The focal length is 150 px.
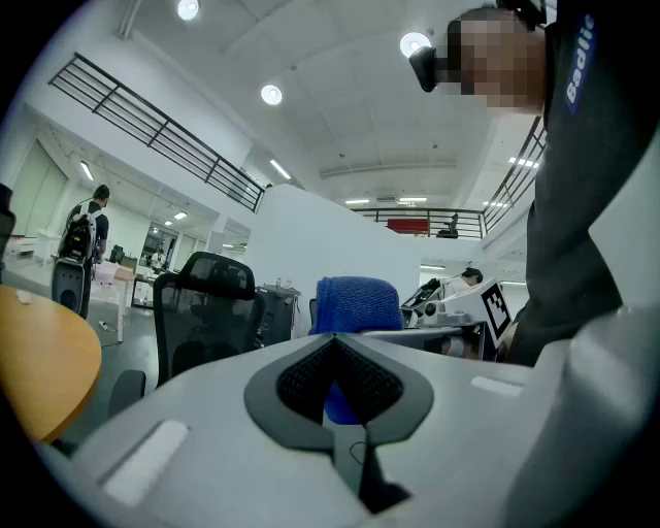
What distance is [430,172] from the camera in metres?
4.703

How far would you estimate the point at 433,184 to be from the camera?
510.1cm

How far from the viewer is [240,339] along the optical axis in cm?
64.0

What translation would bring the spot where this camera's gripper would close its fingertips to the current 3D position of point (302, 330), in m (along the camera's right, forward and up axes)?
(-0.479, 2.219, -1.100)

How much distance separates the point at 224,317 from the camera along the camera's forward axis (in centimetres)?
61.3

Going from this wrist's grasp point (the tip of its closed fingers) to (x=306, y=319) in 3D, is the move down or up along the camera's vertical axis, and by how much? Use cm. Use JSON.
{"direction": "down", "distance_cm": 91.8}

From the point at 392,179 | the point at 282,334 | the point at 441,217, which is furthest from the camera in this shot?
the point at 392,179

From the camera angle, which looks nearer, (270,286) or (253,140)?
(270,286)

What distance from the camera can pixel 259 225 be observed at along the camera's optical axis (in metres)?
3.640

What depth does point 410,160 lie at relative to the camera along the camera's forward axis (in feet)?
15.041

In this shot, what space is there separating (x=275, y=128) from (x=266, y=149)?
823 millimetres

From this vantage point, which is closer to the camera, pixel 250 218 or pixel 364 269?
pixel 364 269

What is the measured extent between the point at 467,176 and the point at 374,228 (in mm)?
4839

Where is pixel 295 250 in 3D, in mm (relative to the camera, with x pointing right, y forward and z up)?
(-695, 2895, 157)

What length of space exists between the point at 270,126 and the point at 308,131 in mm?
1267

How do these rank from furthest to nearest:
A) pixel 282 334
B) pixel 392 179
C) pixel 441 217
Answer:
pixel 392 179 → pixel 441 217 → pixel 282 334

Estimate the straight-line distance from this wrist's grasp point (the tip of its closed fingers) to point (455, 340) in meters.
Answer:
0.113

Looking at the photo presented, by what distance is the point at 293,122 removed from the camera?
4.051 metres

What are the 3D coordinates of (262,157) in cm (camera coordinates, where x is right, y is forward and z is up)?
(-230.5, 437.2, 334.7)

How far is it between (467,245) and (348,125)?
4.786 metres

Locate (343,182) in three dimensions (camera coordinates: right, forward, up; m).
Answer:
(0.510, 6.398, 3.340)

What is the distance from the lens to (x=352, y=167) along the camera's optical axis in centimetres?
561.6

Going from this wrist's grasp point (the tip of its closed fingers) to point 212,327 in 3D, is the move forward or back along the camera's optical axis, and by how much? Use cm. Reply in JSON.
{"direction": "forward", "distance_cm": 45.2}

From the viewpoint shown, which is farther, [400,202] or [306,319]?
[400,202]

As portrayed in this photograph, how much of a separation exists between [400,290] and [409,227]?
95.34 inches

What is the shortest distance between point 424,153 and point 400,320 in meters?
6.092

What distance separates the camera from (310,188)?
19.607ft
